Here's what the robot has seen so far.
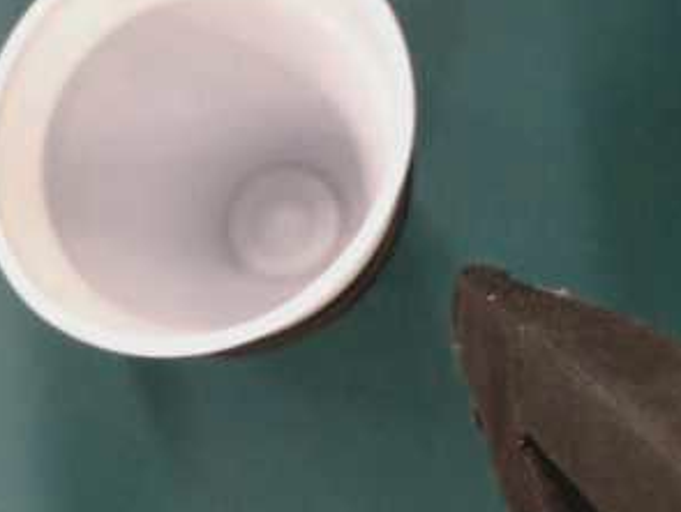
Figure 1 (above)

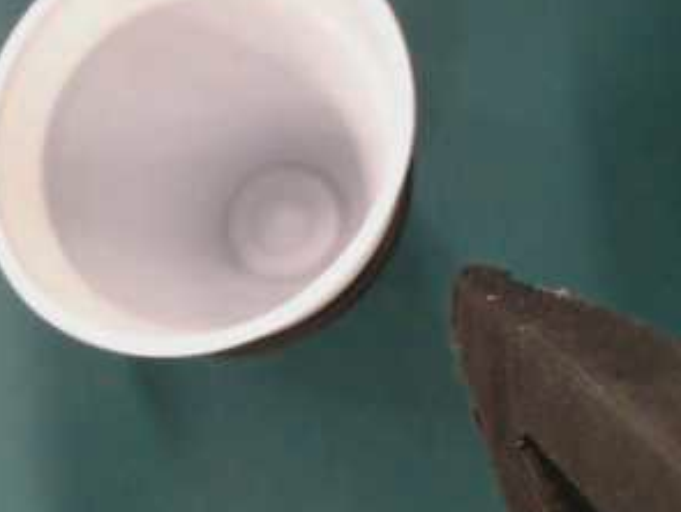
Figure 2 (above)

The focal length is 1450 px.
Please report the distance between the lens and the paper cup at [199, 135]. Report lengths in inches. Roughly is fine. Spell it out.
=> Twelve inches.
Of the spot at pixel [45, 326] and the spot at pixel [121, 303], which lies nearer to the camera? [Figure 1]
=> The spot at pixel [121, 303].
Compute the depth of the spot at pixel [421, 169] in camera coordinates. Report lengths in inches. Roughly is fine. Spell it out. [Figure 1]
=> Thirteen inches.
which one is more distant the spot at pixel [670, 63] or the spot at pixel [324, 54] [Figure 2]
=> The spot at pixel [670, 63].
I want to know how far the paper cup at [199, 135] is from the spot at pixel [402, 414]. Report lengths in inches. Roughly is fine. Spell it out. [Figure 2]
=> Three inches.
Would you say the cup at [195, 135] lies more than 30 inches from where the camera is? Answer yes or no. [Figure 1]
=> No.
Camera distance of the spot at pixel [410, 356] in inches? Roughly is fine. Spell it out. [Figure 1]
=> Thirteen inches.
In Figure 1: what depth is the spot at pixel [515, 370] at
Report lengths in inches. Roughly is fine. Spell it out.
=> Four inches.
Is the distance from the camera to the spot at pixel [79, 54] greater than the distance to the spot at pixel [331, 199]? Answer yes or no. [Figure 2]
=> No.
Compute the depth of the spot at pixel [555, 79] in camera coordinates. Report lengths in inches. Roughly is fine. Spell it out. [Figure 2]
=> Thirteen inches.
